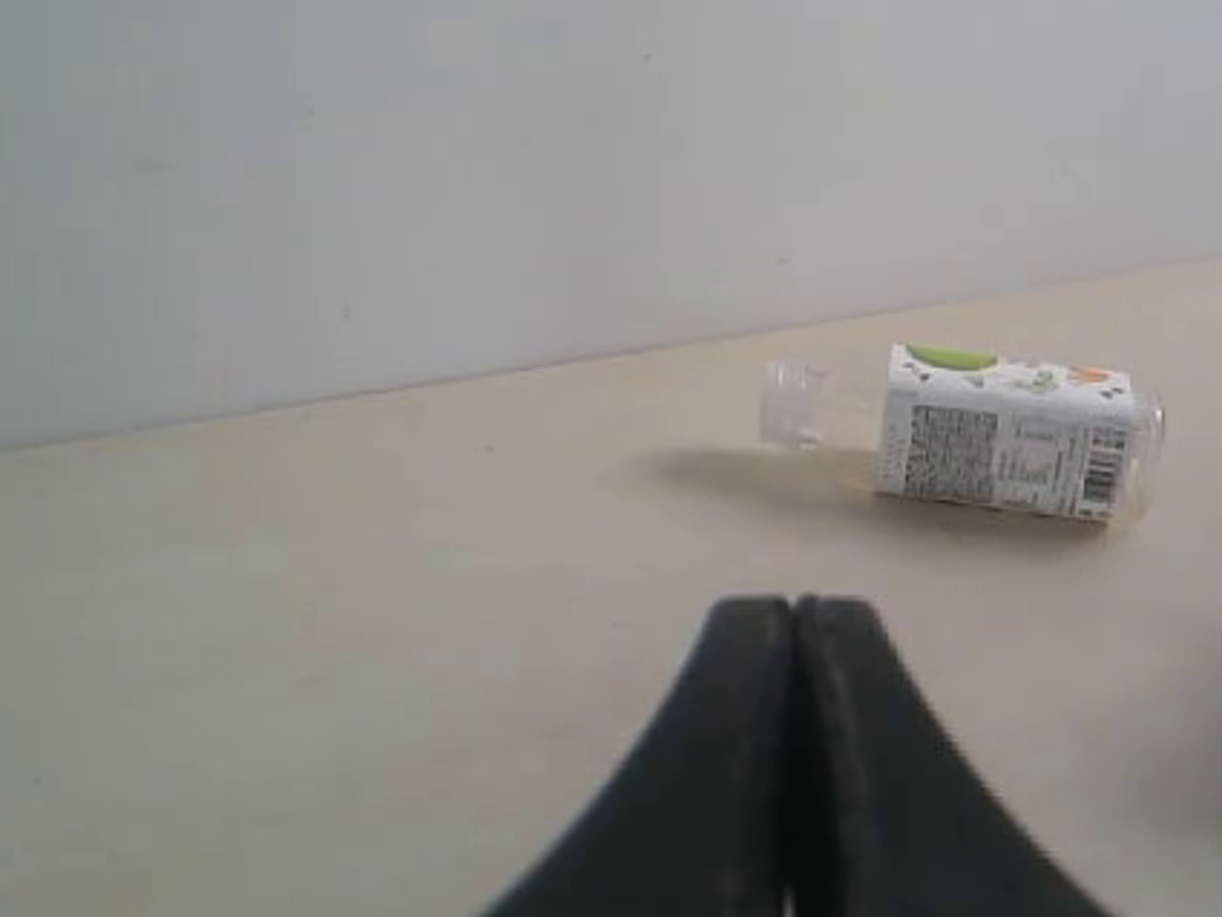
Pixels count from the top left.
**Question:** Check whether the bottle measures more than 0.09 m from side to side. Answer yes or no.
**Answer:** no

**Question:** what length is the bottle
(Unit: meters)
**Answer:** 0.183 m

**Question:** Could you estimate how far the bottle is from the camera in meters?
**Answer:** 0.624 m

